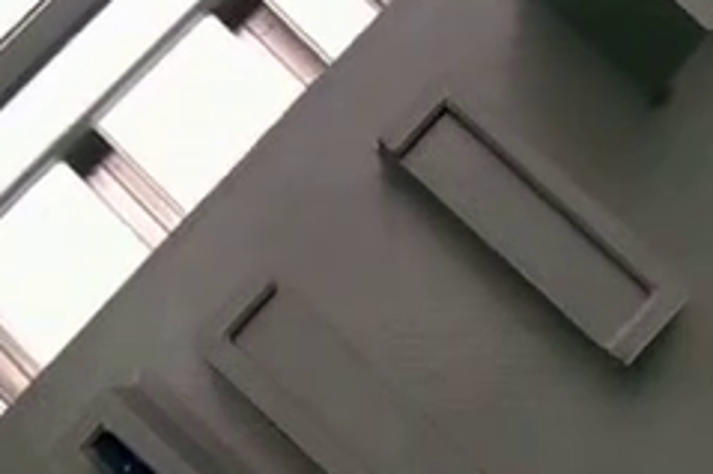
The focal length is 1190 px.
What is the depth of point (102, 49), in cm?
22.5
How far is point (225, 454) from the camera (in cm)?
21.1
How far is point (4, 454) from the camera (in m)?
0.215
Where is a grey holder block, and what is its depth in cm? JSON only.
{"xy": [574, 251], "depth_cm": 20.3}
